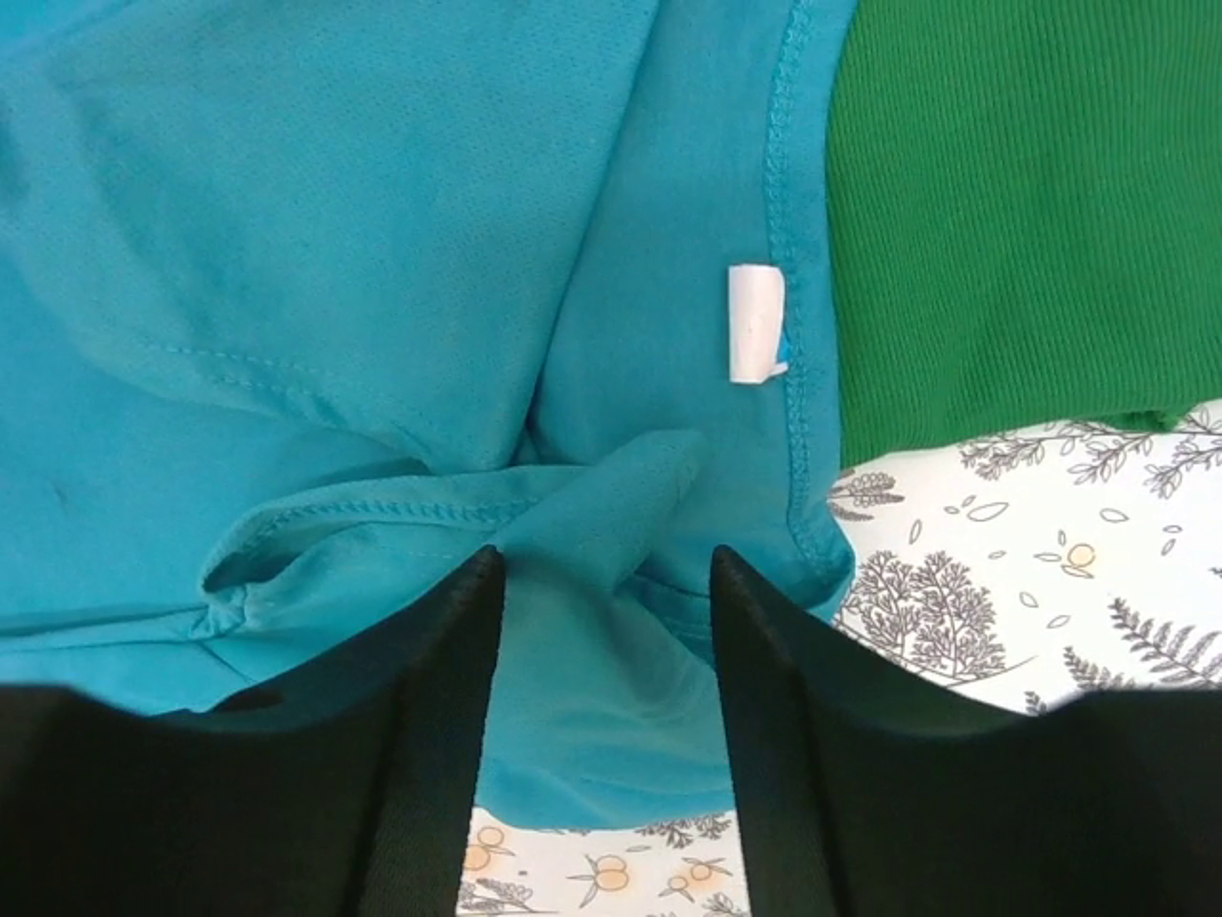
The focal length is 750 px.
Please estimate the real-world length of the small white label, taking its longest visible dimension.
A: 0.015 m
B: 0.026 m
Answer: B: 0.026 m
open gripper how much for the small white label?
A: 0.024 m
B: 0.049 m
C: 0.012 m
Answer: C: 0.012 m
